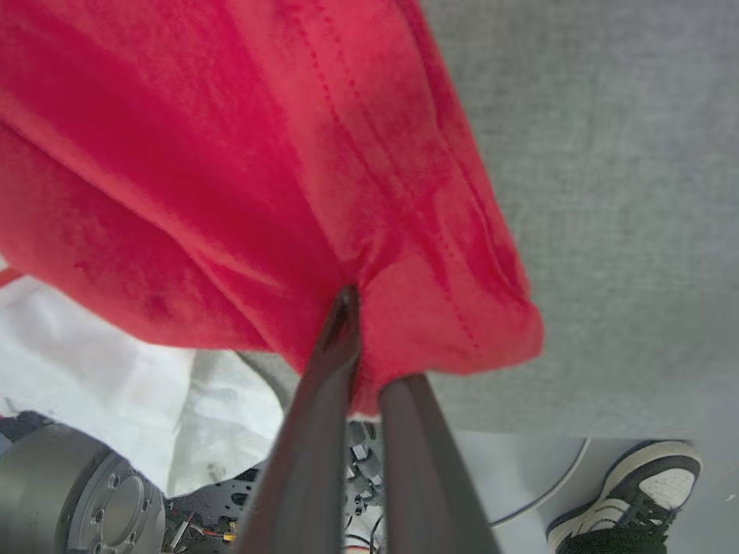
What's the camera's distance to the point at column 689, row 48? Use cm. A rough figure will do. 8 centimetres
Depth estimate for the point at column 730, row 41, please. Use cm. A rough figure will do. 8 centimetres
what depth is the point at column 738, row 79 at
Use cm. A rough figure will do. 8 centimetres
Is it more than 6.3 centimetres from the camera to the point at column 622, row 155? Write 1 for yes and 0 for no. 1
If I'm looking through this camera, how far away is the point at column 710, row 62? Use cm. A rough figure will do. 8 centimetres
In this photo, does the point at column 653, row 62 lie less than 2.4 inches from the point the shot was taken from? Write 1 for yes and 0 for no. 0
